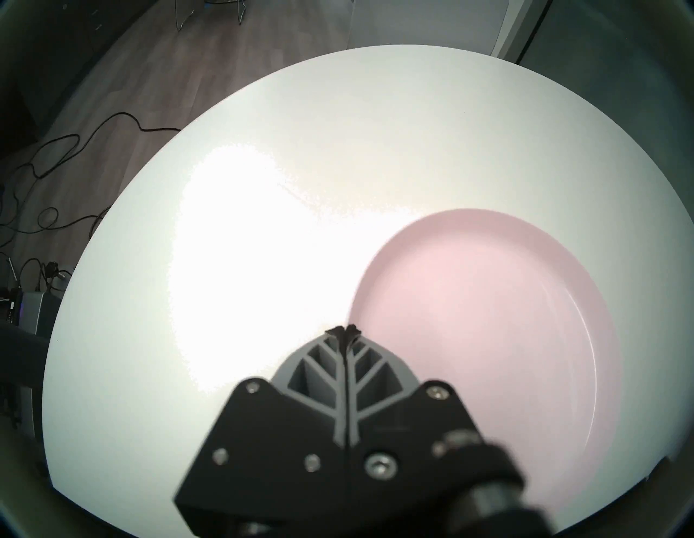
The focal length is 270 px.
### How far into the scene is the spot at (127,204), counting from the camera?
Roughly 162 mm from the viewpoint.

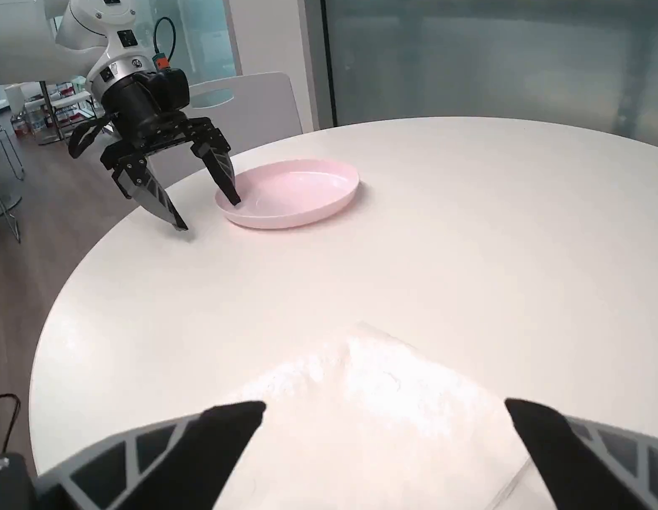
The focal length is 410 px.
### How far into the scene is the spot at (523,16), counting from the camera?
Roughly 822 mm from the viewpoint.

